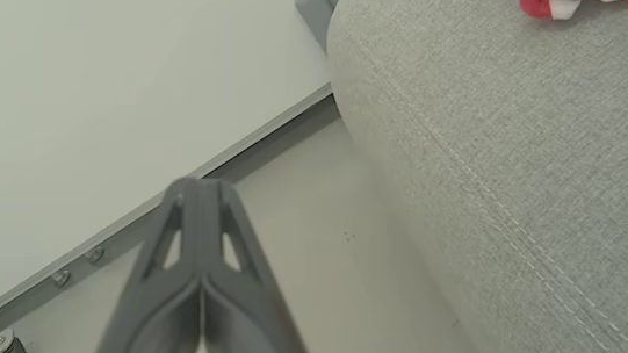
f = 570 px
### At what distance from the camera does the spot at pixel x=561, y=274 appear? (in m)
0.268 metres

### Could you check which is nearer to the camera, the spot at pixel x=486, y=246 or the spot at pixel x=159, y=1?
The spot at pixel x=486, y=246

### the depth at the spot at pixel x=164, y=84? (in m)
0.872 metres

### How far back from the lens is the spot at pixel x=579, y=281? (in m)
0.260 metres

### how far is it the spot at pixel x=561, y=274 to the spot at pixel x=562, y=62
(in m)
0.110 metres

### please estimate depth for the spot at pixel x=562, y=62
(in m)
0.314 metres

